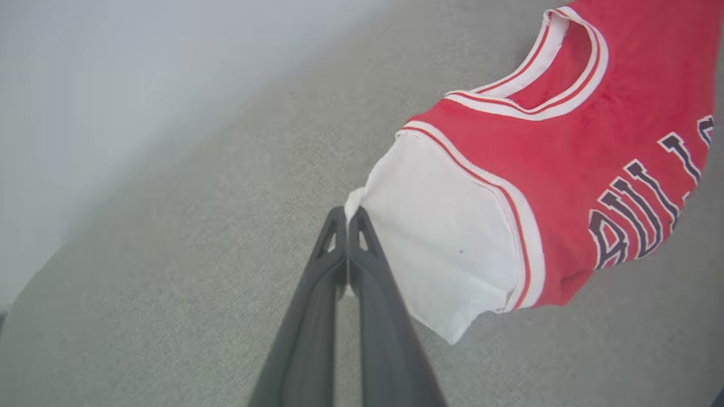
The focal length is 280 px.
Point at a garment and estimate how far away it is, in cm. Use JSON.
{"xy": [599, 157], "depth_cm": 20.4}
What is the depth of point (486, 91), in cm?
25.3
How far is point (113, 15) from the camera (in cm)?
31.7
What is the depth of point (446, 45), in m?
0.347
